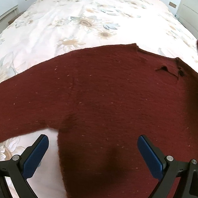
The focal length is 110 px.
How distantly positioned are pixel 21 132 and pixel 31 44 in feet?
0.908

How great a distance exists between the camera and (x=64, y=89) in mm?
185

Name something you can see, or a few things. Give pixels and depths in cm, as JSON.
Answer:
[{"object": "neckline", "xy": [170, 69], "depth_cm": 23.2}, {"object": "bed", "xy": [74, 24], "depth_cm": 31.8}]

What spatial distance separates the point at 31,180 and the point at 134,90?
25.6cm

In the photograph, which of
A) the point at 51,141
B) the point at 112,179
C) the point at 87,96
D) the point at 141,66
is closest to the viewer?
the point at 112,179

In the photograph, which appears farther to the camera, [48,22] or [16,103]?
[48,22]

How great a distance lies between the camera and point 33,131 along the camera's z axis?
15.2 centimetres

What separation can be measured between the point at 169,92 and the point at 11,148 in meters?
0.356

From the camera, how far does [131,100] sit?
0.606 feet

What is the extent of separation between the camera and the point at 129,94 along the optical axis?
0.190m

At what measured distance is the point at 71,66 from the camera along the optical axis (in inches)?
8.10

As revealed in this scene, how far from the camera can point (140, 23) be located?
14.69 inches

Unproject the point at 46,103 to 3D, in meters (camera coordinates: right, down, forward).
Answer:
(-0.094, 0.008, 0.171)

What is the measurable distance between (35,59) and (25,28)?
1.080 feet

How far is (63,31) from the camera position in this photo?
0.287 m

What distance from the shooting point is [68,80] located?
19.2 cm

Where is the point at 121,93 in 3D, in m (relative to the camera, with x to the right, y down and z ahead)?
(0.042, -0.010, 0.189)

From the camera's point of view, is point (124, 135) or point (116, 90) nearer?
point (124, 135)
